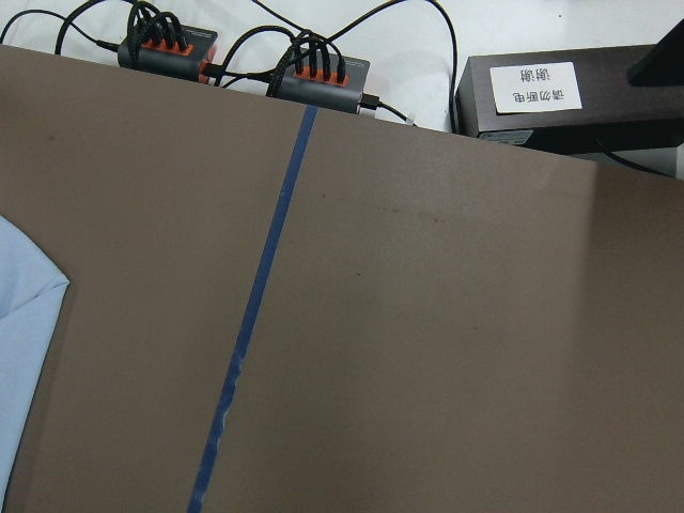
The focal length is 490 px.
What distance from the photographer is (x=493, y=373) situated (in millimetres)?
379

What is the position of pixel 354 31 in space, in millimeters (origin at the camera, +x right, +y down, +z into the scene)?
(13, -256, 567)

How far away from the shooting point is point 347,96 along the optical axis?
1.682 ft

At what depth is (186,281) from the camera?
40.2cm

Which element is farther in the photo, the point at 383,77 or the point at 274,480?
the point at 383,77

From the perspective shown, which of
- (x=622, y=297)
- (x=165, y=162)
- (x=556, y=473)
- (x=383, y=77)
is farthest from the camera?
(x=383, y=77)

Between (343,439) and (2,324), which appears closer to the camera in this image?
(343,439)

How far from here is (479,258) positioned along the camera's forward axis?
1.309 ft

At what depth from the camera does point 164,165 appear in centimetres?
42.6

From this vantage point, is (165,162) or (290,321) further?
(165,162)

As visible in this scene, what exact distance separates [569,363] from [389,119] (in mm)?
305

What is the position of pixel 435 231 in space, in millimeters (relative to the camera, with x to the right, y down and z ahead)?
(76, -19, 405)

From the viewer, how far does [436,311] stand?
390 mm

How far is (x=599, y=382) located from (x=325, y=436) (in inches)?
8.33

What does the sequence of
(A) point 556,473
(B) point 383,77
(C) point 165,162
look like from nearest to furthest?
1. (A) point 556,473
2. (C) point 165,162
3. (B) point 383,77

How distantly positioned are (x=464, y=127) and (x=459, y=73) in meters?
0.082

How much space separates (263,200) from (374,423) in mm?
200

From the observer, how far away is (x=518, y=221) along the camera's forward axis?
15.93 inches

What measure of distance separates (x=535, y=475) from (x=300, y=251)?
0.801ft

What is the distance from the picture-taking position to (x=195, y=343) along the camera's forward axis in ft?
1.280

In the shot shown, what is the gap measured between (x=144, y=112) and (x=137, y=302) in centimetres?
16.9

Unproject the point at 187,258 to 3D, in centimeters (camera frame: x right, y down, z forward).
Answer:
(-12.8, 0.3, 40.6)

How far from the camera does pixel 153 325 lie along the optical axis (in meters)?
0.395
